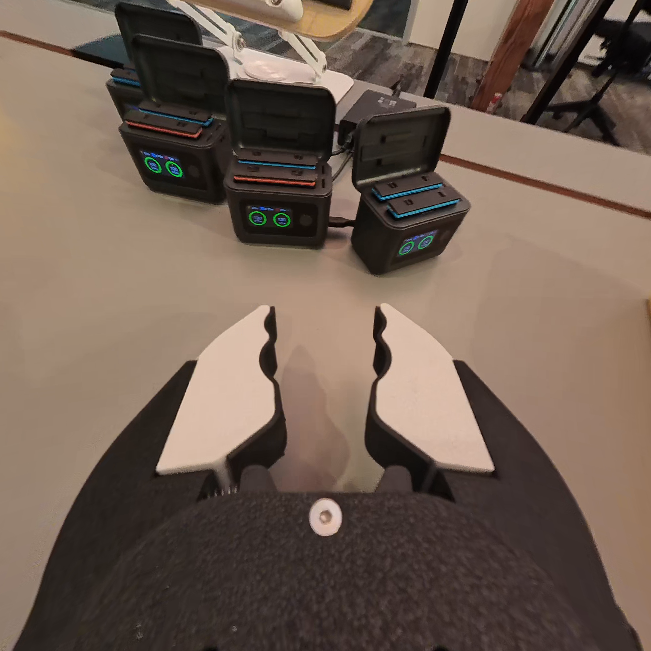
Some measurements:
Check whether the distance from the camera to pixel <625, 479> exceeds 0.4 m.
No
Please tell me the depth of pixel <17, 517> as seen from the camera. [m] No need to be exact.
0.12 m
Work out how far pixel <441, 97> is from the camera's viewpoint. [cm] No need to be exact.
217 cm
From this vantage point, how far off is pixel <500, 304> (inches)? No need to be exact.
9 in
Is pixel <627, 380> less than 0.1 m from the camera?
No
